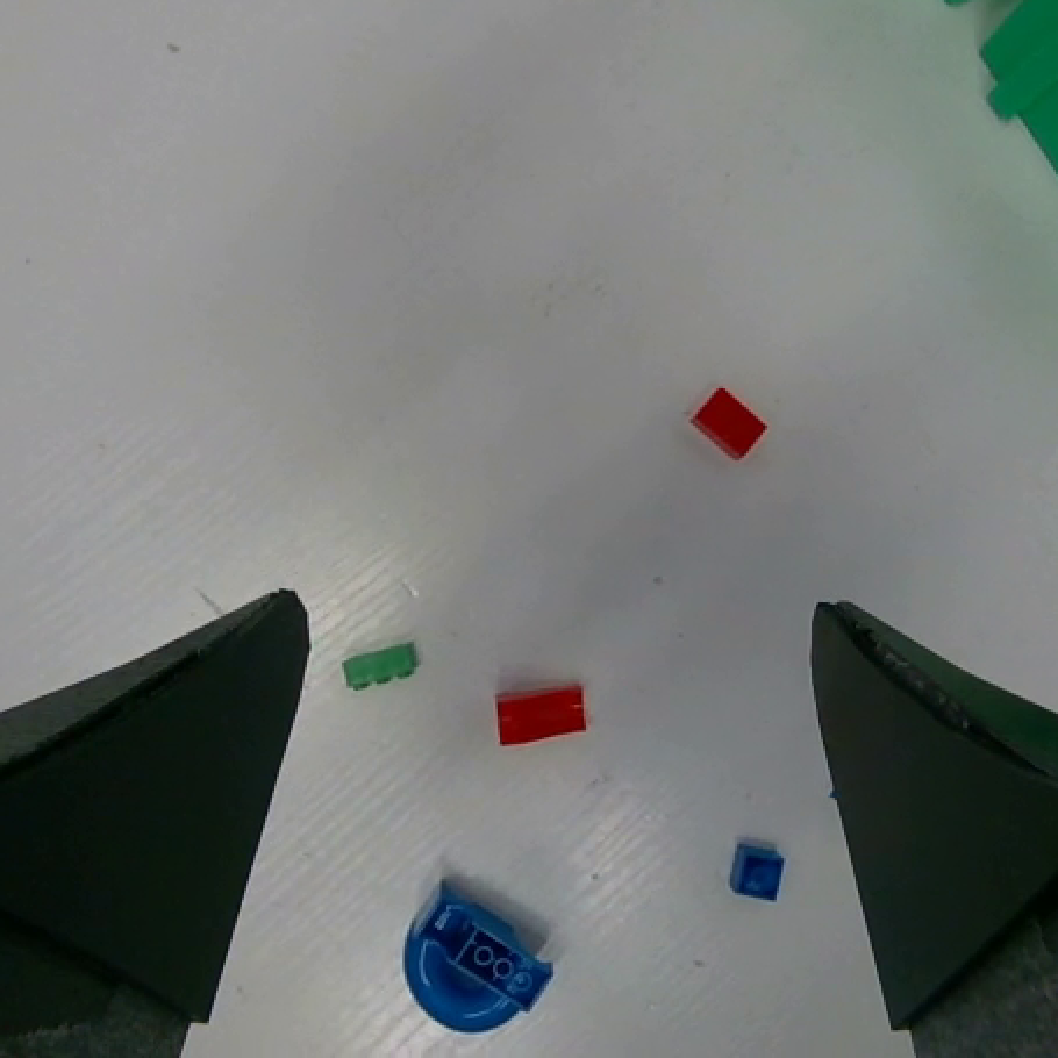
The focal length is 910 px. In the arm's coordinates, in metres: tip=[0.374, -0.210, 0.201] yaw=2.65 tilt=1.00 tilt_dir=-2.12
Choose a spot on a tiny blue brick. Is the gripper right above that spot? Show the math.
Tiny blue brick: at (759, 866)
Going straight down, the gripper lands at: (525, 612)
Offset right in the picture ≈ 0.087 m
Offset up in the picture ≈ -0.091 m
Picture right, in the arm's axes = (cos(yaw), sin(yaw)) = (cos(2.65), sin(2.65)) = (-0.882, 0.472)
Picture up, in the arm's axes = (-sin(yaw), cos(yaw)) = (-0.472, -0.882)
Move = offset right · picture right + offset up · picture up = 0.087 · (-0.882, 0.472) + (-0.091) · (-0.472, -0.882) = (-0.034, 0.121) m
Goal = tip + move = (0.374, -0.210) + (-0.034, 0.121) = (0.340, -0.089) m
Distance to move = √((-0.034)² + 0.121²) = 0.126 m
Lined up (within 0.02 m)? 0.126 ≥ 0.02, so no
